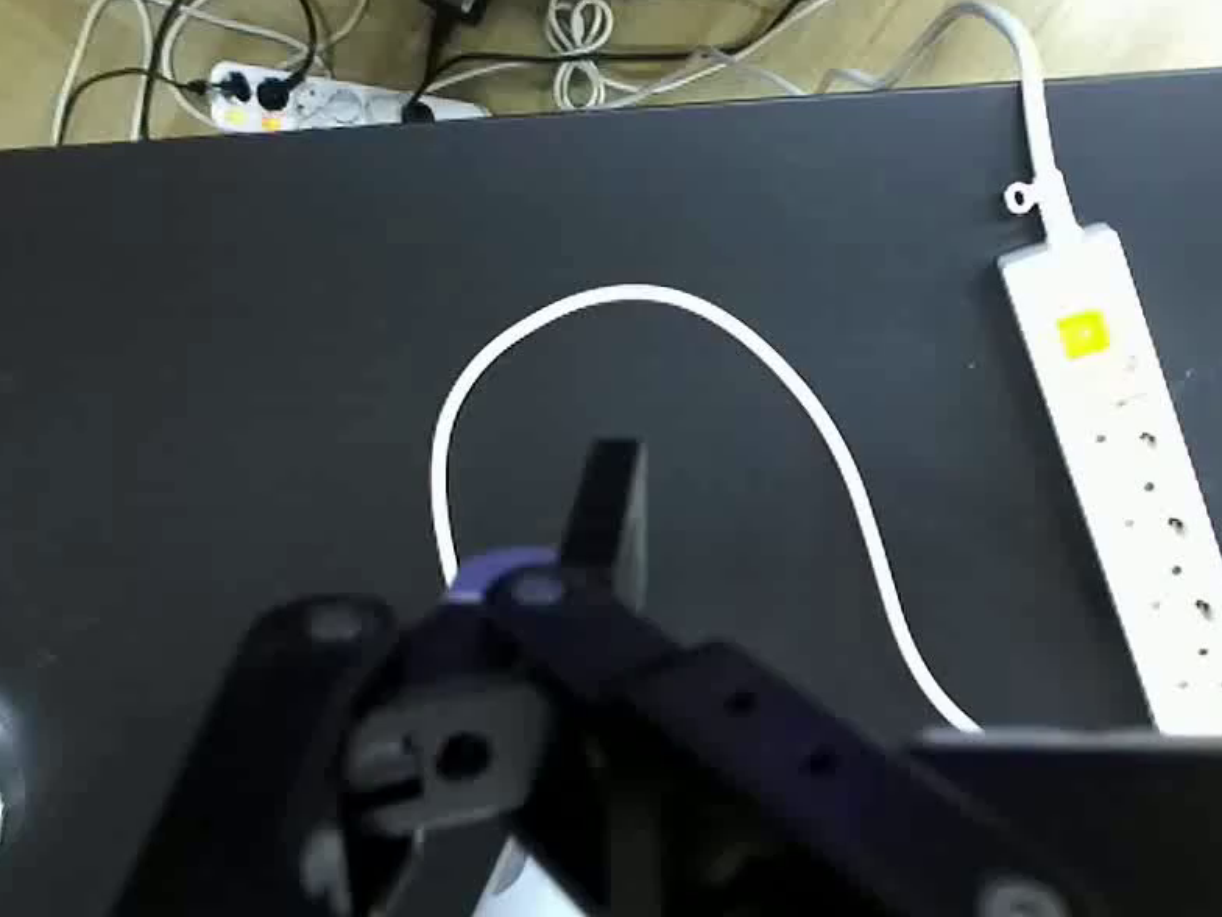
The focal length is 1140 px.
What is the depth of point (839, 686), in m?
0.585
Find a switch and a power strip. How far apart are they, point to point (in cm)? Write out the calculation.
Switch: pixel (1085, 336), depth ≈ 50.3 cm
Power strip: pixel (1149, 504), depth ≈ 51.4 cm
Offset across the image ≈ 8.2 cm
Depth offset = 51.4 - 50.3 = 1.1 cm
Total distance = √(offset across the image² + depth offset²) = √(8.2² + 1.1²) = 8.3 cm
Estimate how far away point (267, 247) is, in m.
0.571
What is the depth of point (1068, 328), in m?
0.505
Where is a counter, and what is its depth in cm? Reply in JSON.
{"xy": [208, 387], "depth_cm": 59.0}
